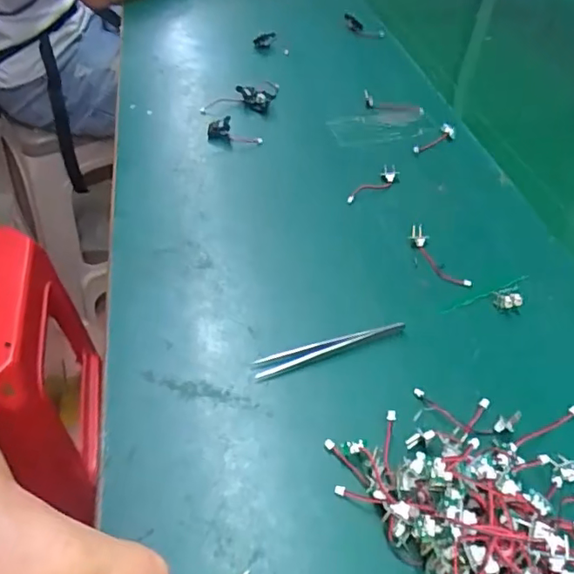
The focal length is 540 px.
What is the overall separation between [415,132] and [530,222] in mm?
173

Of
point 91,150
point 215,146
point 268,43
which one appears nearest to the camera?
point 215,146

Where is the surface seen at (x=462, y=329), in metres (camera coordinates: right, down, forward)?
(0.120, 0.029, 0.381)

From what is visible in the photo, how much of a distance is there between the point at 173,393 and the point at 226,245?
0.134 m

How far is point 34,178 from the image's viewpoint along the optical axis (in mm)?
1151

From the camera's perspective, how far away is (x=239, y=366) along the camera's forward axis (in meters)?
0.343

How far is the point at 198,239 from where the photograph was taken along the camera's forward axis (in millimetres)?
423

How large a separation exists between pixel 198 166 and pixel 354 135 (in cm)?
15.9

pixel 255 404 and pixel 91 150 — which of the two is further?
pixel 91 150

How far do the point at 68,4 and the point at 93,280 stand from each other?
0.603 meters

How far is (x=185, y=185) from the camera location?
0.479 metres

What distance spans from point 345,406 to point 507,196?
0.257 metres

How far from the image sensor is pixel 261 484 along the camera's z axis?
0.294m

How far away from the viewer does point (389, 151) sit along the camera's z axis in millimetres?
520

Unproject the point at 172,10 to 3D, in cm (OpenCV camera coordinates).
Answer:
(-18.2, -43.8, 82.5)

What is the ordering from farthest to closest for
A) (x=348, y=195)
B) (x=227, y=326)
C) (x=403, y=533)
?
(x=348, y=195) → (x=227, y=326) → (x=403, y=533)

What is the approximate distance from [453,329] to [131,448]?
22.3cm

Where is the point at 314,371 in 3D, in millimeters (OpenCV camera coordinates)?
(17, 52, 344)

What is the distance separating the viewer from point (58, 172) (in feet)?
3.716

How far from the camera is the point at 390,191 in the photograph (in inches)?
18.57

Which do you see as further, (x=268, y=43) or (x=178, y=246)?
(x=268, y=43)

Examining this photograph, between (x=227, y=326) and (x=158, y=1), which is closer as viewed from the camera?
(x=227, y=326)

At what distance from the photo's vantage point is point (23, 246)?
805mm
